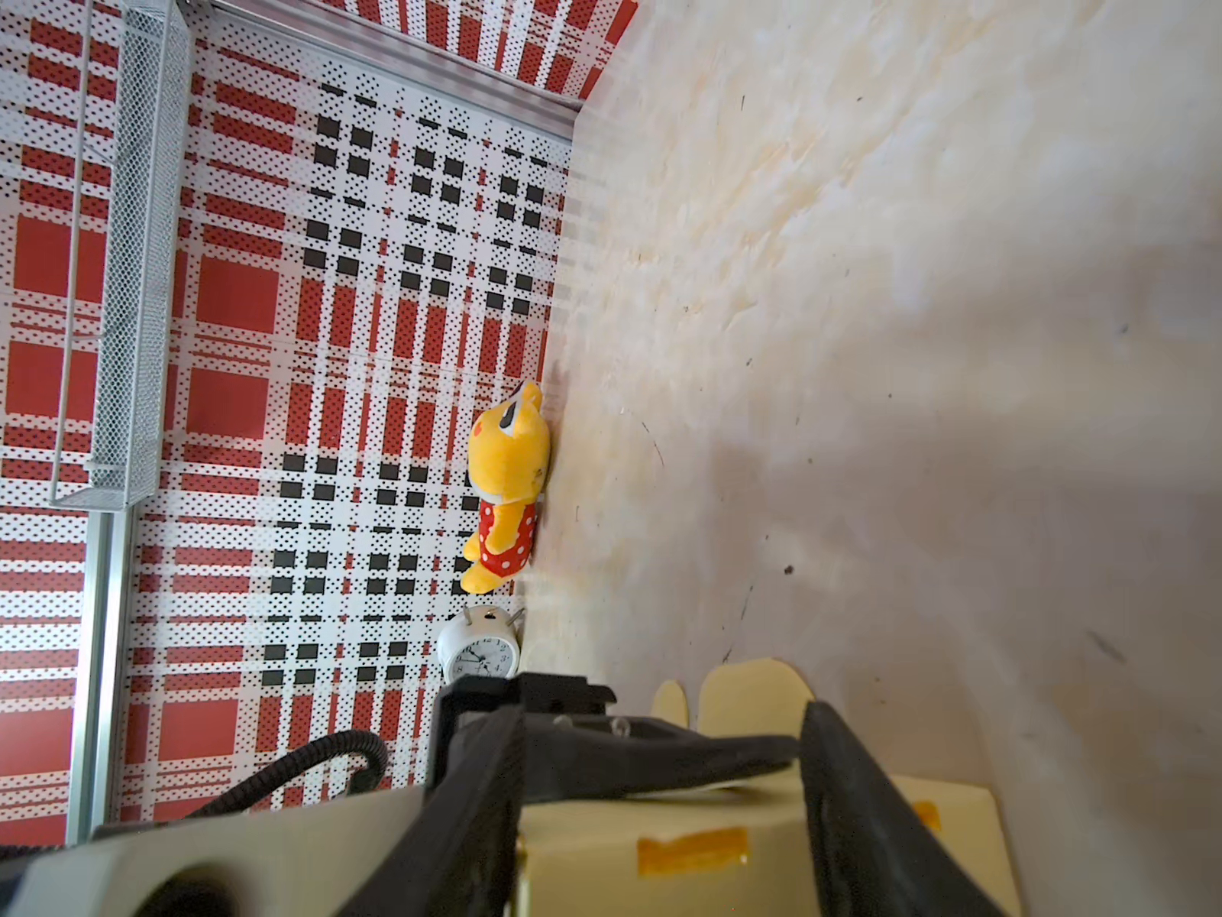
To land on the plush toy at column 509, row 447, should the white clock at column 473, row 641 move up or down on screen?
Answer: Up.
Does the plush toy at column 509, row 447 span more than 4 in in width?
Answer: No.
